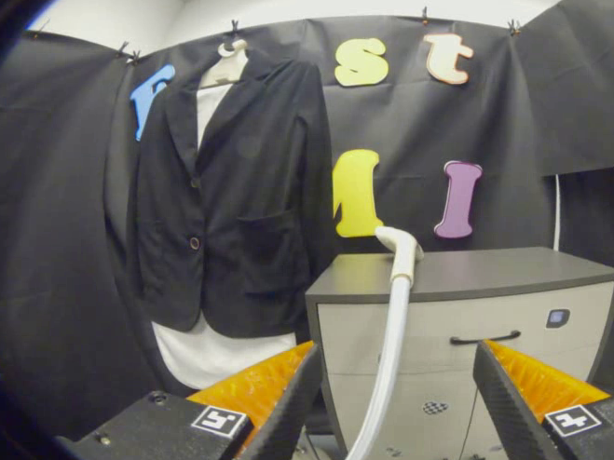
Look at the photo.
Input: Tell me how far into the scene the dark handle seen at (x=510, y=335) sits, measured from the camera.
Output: around 33.9 centimeters
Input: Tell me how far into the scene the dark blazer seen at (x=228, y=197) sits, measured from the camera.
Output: around 54.0 centimeters
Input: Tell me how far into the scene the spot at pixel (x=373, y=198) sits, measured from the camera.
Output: around 98.6 centimeters
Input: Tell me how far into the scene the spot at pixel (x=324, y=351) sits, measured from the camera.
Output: around 41.9 centimeters
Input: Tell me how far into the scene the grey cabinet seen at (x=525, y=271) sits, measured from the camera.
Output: around 39.0 centimeters
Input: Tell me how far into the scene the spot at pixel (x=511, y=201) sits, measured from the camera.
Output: around 89.9 centimeters
